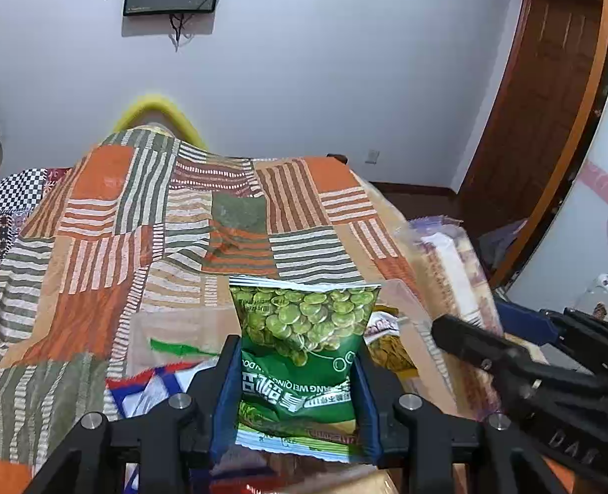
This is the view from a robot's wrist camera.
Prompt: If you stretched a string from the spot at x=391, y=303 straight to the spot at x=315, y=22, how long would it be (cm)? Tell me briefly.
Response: About 145.5 centimeters, straight-line.

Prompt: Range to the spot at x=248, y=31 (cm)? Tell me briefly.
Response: 112.9 centimeters from the camera.

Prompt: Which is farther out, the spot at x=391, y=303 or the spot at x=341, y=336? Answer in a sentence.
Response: The spot at x=391, y=303 is farther.

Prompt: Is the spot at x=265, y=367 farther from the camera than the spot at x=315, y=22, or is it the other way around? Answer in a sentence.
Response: The spot at x=315, y=22 sits farther back.

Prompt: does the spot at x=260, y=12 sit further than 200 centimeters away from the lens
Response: No.

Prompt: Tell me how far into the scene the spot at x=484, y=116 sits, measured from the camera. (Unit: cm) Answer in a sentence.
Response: The camera is 180.5 centimeters from the spot at x=484, y=116.

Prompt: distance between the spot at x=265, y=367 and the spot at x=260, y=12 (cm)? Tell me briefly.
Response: About 149.5 centimeters, straight-line.

